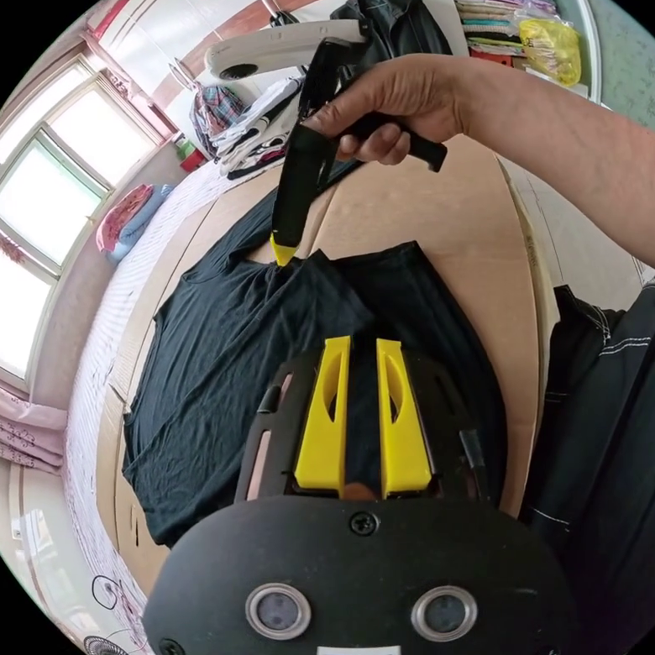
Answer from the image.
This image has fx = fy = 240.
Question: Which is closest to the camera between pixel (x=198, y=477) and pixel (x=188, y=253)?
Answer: That's pixel (x=198, y=477).

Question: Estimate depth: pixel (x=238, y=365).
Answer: Close to 31.0 centimeters.

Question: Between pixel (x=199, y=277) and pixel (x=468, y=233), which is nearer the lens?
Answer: Pixel (x=468, y=233) is nearer the lens.

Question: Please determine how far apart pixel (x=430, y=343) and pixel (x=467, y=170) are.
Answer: I get 30.6 centimeters.

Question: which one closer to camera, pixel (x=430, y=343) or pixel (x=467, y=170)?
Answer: Pretty sure it's pixel (x=430, y=343).

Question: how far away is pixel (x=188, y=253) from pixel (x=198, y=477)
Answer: Looks like 62.9 centimeters.

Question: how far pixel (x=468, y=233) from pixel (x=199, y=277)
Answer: Looks like 53.4 centimeters.

